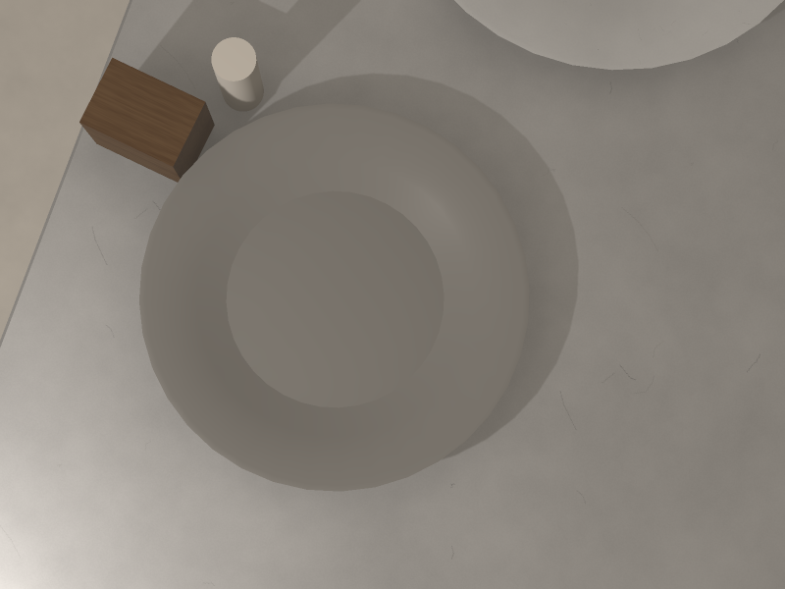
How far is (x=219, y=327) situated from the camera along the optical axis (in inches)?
32.48

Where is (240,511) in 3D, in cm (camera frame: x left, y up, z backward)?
(8.2, -11.7, -82.1)

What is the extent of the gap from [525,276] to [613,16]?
157mm

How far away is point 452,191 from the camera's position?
827mm

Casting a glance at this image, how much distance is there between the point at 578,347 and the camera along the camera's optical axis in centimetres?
83.6

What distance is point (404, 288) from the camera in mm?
832

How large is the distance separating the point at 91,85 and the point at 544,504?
2.661ft

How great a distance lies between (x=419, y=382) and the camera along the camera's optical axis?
825mm

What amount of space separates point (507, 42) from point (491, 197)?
95mm

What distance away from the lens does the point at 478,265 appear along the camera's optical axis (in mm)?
826

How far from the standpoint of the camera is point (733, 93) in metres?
0.853

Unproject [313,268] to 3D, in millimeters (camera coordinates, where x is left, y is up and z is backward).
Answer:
(43, 14, -832)

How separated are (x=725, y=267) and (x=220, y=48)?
0.301m

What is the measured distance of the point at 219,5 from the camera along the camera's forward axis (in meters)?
0.850

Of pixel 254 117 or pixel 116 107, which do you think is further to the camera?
pixel 254 117

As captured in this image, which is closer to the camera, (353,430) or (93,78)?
(353,430)

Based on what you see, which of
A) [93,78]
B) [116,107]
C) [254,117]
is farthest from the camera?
[93,78]

